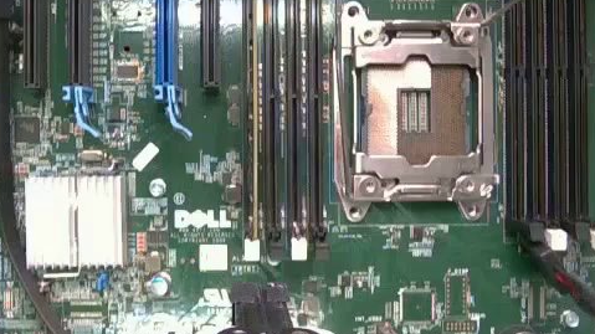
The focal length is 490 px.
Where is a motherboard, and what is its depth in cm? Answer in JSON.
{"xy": [270, 92], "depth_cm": 22.5}
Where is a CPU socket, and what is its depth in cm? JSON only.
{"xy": [413, 102], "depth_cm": 22.4}
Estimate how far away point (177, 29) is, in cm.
22.5
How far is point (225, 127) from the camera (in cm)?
22.6
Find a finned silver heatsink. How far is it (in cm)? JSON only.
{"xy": [73, 211], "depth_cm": 21.8}
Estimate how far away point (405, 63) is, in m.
0.224
